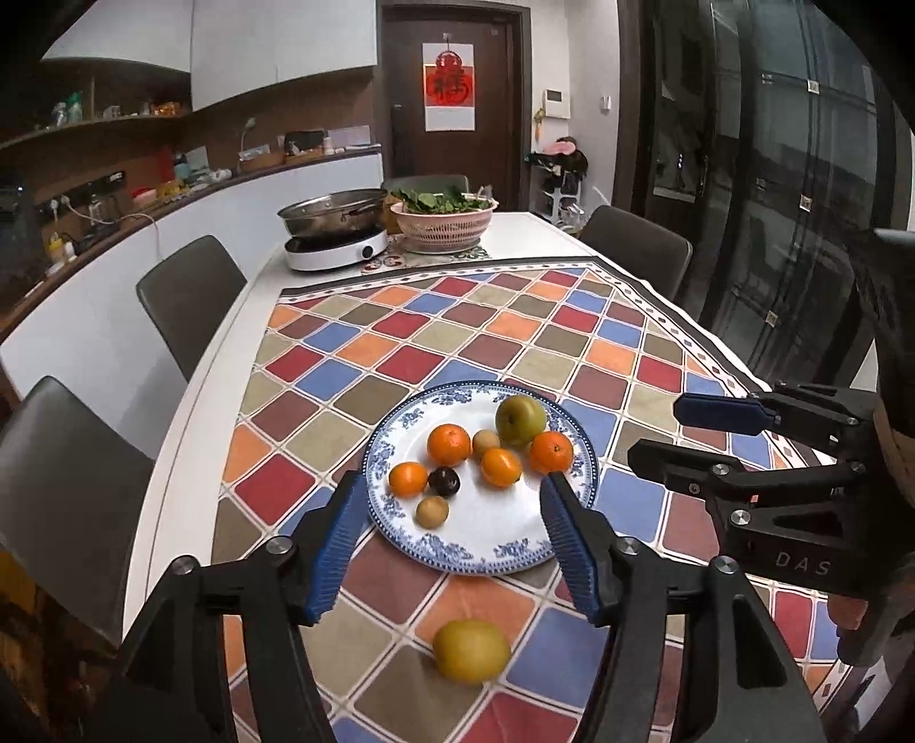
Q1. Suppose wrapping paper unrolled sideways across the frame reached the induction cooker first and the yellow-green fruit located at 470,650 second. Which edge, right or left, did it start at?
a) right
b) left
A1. b)

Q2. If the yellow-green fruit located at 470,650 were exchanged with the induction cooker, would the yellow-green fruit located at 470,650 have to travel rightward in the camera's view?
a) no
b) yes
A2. a)

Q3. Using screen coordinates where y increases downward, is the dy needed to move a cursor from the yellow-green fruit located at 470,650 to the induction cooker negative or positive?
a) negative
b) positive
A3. a)

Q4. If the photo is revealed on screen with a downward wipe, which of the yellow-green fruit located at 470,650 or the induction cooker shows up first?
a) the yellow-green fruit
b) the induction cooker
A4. b)

